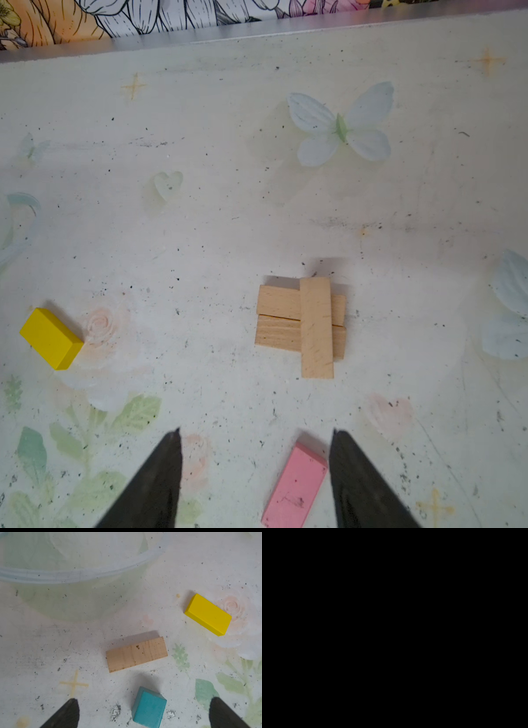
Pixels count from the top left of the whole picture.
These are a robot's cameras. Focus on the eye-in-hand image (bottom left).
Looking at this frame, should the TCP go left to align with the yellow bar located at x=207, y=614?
nope
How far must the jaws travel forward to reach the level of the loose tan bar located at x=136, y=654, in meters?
about 0.094 m
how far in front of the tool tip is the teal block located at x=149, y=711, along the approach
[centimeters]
about 4.8 cm
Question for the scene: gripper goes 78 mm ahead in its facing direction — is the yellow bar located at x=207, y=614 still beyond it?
yep
